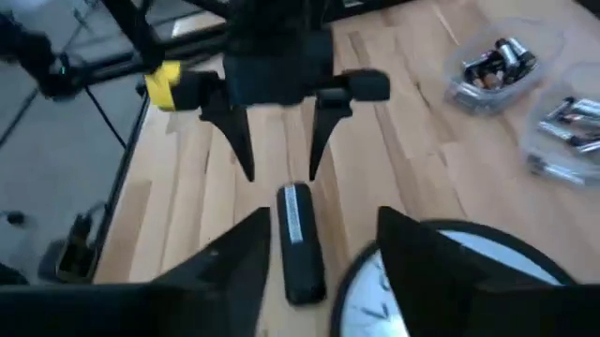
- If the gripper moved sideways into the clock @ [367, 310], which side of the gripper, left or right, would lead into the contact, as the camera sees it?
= right
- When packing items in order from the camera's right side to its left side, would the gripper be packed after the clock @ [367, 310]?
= yes
